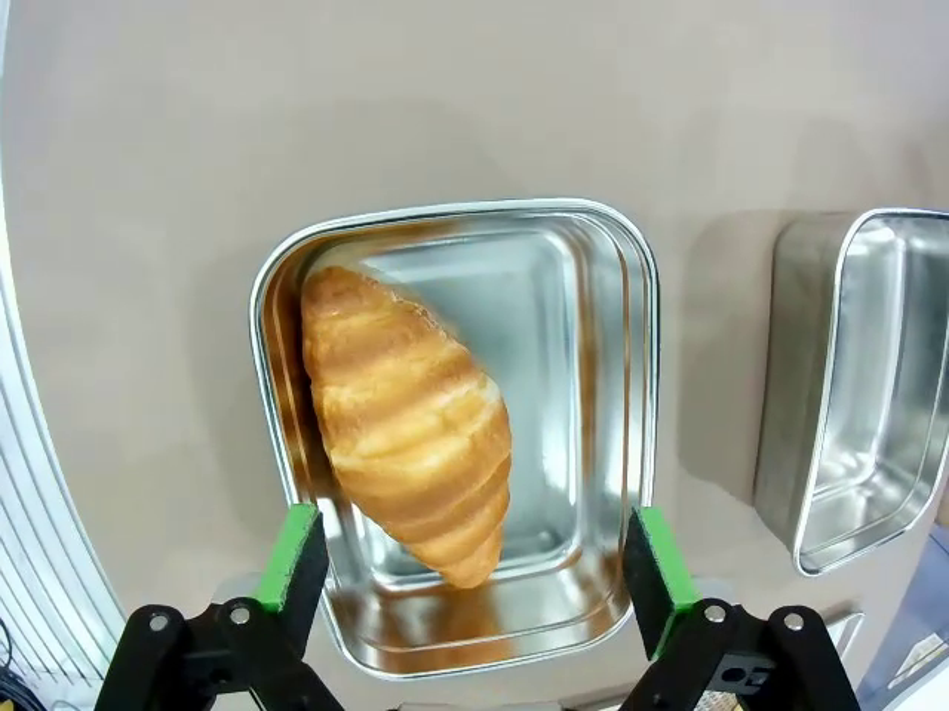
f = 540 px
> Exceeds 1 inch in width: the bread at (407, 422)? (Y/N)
Y
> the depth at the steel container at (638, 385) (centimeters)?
18.2 centimeters
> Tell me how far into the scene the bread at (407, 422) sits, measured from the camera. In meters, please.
0.176 meters
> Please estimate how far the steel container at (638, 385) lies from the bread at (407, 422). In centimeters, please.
8.1 centimeters
